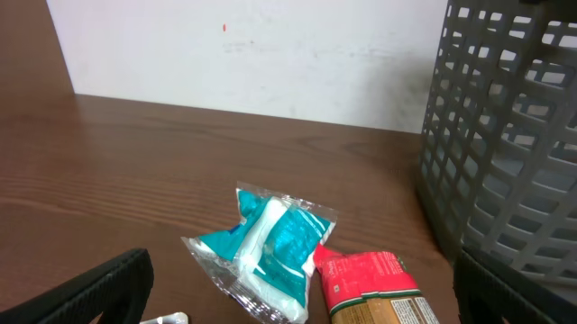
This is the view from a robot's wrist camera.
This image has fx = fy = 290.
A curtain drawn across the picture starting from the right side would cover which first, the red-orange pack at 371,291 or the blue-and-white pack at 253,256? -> the red-orange pack
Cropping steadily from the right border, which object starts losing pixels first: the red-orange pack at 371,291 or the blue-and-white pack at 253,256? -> the red-orange pack
